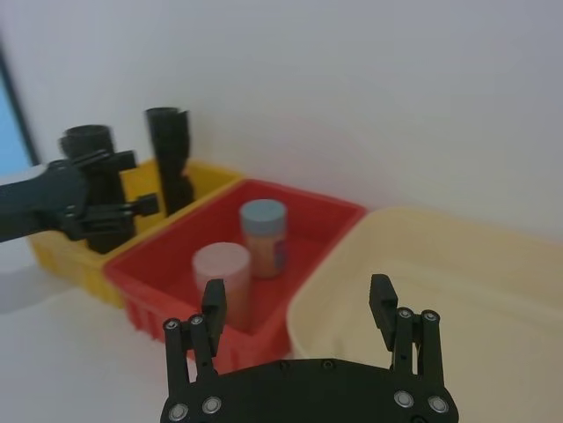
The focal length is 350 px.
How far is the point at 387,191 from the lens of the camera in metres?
0.410

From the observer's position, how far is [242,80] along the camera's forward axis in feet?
1.467

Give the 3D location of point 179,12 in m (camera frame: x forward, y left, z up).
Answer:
(0.447, 0.136, 0.259)

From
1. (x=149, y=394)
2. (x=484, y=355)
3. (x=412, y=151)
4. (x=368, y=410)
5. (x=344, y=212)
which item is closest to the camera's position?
(x=368, y=410)

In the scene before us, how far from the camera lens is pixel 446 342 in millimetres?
324

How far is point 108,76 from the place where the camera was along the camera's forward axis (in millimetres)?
564

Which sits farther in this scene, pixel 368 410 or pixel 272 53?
pixel 272 53

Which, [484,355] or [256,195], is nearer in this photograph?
[484,355]

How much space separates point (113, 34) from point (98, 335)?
43.7cm

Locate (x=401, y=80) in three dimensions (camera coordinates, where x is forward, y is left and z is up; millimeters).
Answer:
(356, -123, 135)

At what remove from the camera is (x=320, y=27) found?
37.9cm

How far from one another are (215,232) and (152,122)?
0.156 m

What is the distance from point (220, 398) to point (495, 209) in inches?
13.95

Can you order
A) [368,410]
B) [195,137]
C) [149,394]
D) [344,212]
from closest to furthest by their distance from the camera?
[368,410] → [149,394] → [344,212] → [195,137]

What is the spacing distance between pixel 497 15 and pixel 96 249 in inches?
16.62

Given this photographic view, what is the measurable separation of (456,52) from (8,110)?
0.846 m

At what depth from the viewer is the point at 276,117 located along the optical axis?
445mm

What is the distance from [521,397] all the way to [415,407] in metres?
0.261

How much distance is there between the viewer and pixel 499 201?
35.2 cm

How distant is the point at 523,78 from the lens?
11.79 inches

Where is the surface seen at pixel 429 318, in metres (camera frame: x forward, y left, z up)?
(0.145, -0.062, -0.045)

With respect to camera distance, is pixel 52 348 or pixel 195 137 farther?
pixel 195 137

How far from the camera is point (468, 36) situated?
31.0 cm
